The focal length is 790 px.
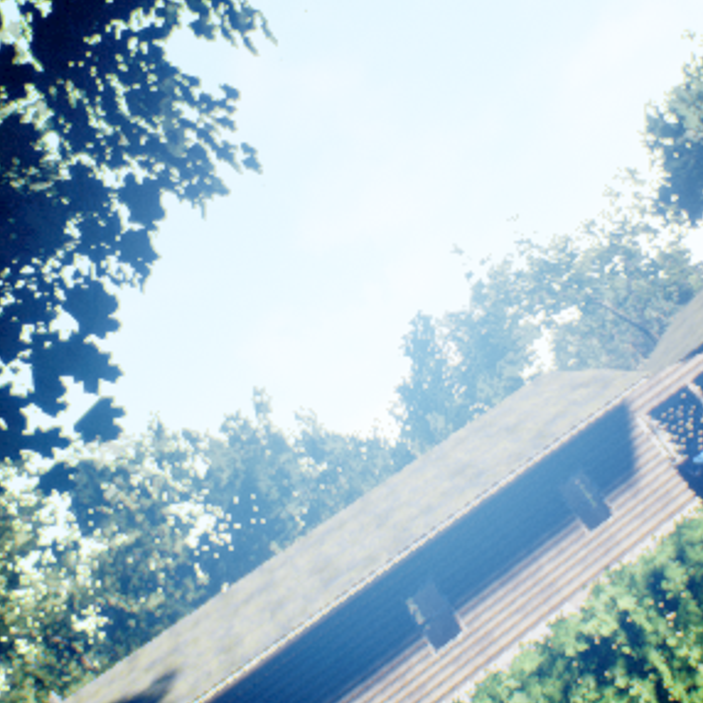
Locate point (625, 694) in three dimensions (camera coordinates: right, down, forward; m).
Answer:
(3.60, 4.38, 10.46)

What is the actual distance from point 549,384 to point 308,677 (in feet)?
38.0

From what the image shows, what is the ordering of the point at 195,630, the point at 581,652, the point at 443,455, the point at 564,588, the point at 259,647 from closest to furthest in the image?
the point at 581,652 → the point at 259,647 → the point at 564,588 → the point at 195,630 → the point at 443,455

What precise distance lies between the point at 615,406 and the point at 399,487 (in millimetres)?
7120

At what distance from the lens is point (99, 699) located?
908 inches

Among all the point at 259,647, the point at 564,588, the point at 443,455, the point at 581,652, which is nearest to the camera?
the point at 581,652

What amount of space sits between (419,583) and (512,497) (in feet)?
10.9

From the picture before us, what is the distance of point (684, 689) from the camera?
10.5 metres

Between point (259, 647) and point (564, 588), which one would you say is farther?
point (564, 588)

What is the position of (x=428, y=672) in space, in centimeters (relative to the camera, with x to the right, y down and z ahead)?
(201, 775, 2020)

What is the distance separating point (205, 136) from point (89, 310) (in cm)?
332

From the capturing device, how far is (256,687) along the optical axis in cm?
2019

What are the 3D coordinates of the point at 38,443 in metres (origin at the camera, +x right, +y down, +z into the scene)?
(-4.30, 1.21, 11.59)

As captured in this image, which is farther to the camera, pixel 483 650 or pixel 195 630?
pixel 195 630

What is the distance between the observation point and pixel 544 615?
20.5 metres

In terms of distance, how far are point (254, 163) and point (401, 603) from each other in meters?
14.2

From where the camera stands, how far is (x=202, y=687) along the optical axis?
759 inches

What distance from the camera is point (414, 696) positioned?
2005 cm

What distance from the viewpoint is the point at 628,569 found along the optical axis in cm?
1078

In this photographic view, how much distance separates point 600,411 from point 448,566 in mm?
5680

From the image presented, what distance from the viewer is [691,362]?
22.5 meters

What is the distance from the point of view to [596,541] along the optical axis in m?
21.0
